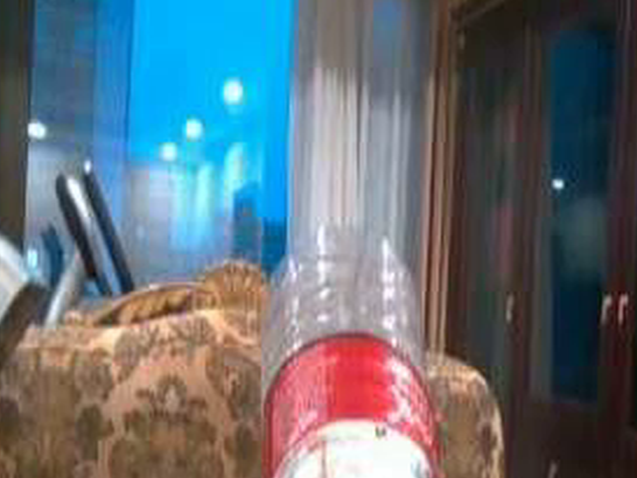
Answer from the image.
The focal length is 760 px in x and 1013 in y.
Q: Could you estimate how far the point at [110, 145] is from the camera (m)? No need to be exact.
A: 3.17 meters.
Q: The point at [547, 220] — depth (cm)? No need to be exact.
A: 277 centimeters.
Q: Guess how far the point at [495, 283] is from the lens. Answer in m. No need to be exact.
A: 3.03 meters.
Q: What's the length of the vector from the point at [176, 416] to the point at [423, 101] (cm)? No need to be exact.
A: 257 centimeters.
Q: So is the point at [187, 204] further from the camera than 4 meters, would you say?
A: No.
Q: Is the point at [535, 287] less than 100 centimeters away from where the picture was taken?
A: No.
